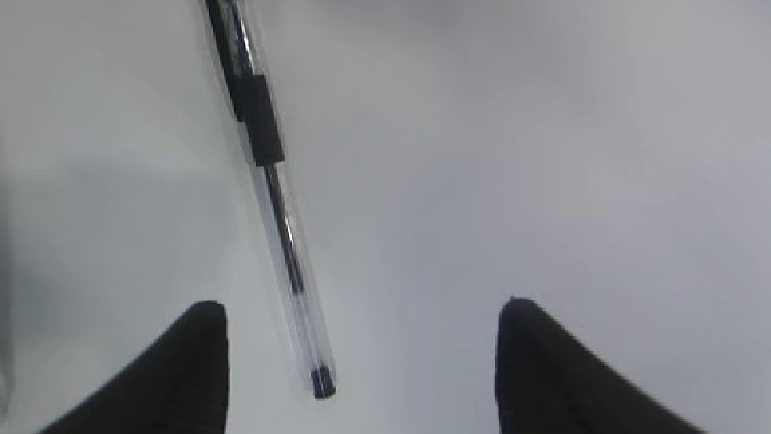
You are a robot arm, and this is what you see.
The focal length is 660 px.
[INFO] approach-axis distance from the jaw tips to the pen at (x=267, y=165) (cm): 10.6
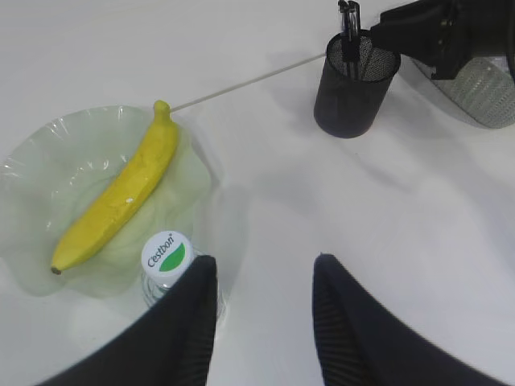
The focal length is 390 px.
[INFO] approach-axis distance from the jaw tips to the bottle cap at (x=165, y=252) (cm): 11.3
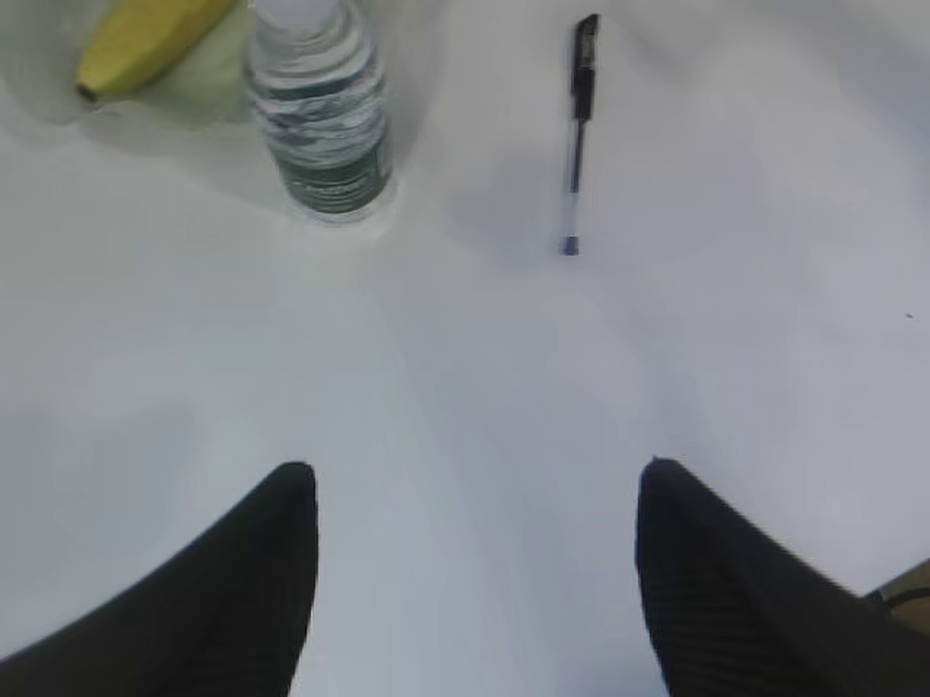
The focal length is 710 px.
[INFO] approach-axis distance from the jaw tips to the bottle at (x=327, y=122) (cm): 20.1
